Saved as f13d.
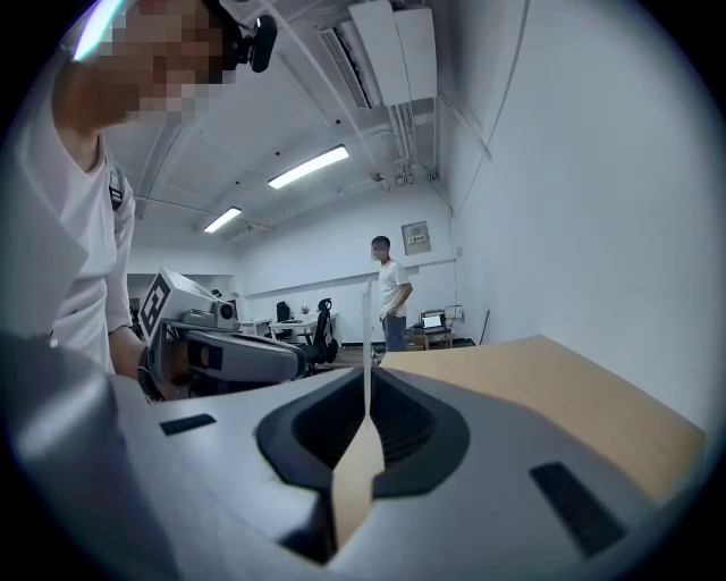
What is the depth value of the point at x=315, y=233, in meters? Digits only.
3.58
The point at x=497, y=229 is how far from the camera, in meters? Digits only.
1.23
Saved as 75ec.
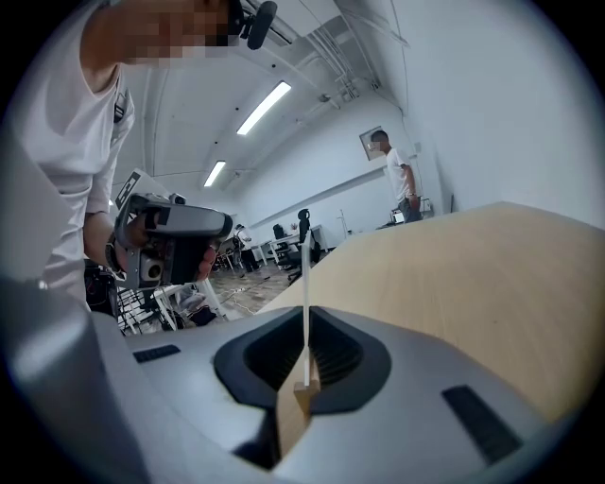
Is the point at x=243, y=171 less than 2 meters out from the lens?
no
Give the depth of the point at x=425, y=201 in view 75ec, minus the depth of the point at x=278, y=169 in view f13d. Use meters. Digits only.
-0.38
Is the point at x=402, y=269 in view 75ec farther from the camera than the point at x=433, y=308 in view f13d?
no
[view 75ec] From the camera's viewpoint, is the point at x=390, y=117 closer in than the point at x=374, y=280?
no
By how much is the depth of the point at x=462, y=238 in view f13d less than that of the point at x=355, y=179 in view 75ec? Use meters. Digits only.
0.40
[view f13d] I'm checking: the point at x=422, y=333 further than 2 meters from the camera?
yes
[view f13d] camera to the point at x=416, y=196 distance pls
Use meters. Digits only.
2.86
